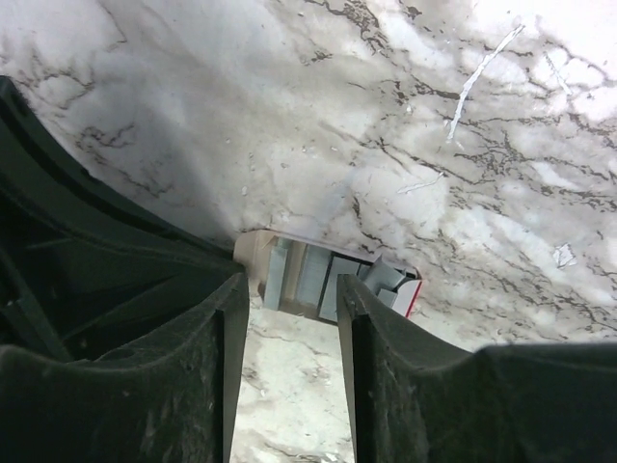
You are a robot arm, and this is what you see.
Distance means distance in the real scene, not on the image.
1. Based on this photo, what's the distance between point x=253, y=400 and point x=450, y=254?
It comes to 157 mm.
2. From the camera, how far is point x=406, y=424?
Approximately 60 mm.
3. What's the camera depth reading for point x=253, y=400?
Looks like 242 mm.
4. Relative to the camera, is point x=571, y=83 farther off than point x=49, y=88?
Nope
